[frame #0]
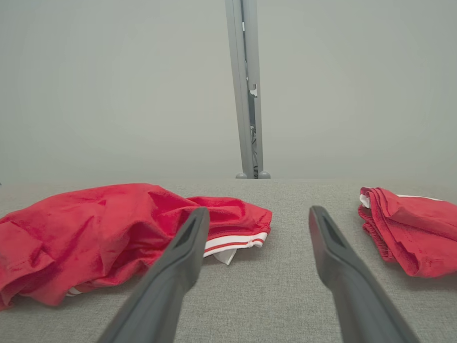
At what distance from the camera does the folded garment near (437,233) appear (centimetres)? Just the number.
22.4
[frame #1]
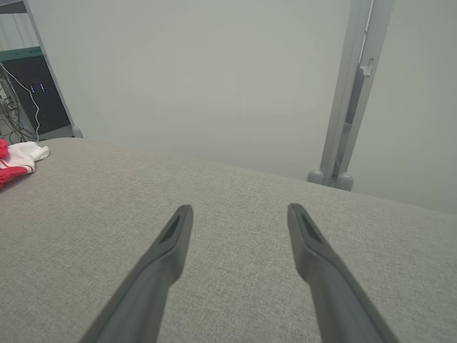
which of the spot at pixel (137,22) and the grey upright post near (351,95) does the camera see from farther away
spot at pixel (137,22)
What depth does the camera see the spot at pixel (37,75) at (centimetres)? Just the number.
160.8
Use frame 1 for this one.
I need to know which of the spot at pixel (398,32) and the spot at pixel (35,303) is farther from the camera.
spot at pixel (398,32)
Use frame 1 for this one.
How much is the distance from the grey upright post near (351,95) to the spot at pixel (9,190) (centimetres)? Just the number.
63.8
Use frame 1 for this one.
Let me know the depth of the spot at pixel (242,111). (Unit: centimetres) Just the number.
63.6
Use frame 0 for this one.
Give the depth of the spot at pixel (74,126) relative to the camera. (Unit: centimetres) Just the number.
85.2
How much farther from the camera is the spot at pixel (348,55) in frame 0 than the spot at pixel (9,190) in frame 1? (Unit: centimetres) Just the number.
27.0
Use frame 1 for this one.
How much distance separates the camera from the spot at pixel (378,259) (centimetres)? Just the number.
20.7
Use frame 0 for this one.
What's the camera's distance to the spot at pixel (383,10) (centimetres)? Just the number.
55.6
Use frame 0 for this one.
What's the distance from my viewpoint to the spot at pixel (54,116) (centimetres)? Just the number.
85.2
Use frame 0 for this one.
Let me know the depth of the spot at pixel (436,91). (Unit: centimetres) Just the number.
59.4
